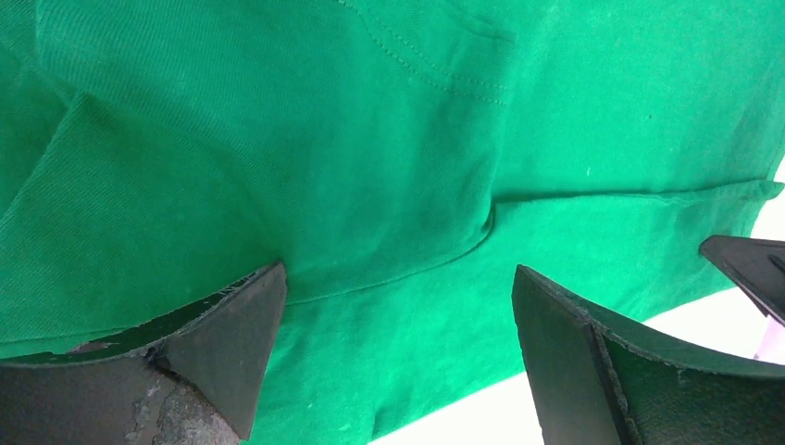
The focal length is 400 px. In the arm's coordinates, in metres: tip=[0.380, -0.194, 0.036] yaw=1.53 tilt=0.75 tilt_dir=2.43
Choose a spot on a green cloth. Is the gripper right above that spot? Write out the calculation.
Green cloth: at (389, 167)
Spot straight below the gripper: (370, 253)
Gap right in the picture: about 0.009 m
Gap up in the picture: about 0.035 m
Picture right, in the arm's axes = (cos(yaw), sin(yaw)) = (cos(1.53), sin(1.53)) = (0.041, 0.999)
Picture up, in the arm's axes = (-sin(yaw), cos(yaw)) = (-0.999, 0.041)
Move = gap right * picture right + gap up * picture up = 0.009 * (0.041, 0.999) + 0.035 * (-0.999, 0.041) = (-0.035, 0.010) m
Goal = tip + move = (0.380, -0.194) + (-0.035, 0.010) = (0.345, -0.184) m
Distance to move = sqrt((-0.035)^2 + 0.010^2) = 0.036 m
Lined up (within 0.02 m)? 0.036 >= 0.02, so no
